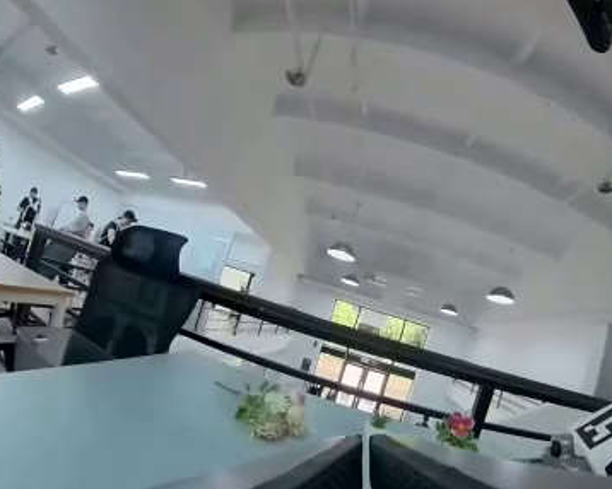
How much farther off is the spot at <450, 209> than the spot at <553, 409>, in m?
2.72
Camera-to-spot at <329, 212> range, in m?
6.01
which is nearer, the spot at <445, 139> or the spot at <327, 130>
spot at <445, 139>
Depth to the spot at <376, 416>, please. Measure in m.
0.52
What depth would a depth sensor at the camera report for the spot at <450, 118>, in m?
2.90
